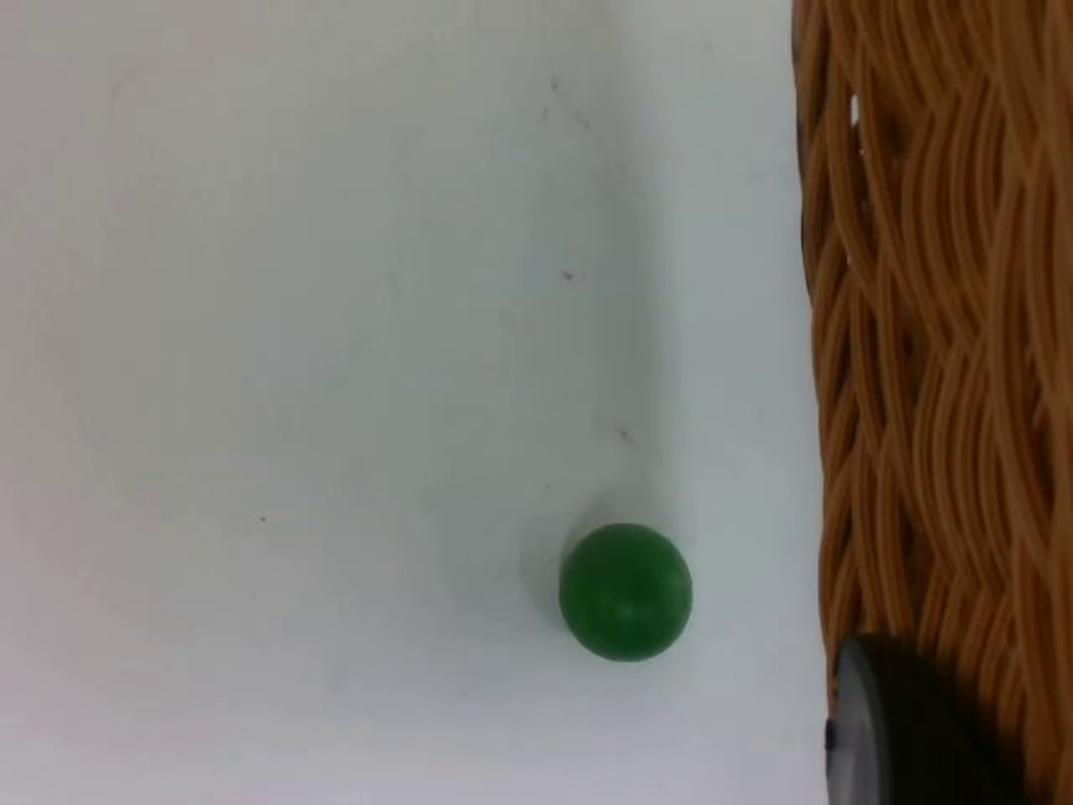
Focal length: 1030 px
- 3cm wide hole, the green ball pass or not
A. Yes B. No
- B.
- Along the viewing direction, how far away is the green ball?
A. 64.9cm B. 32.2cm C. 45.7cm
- B.
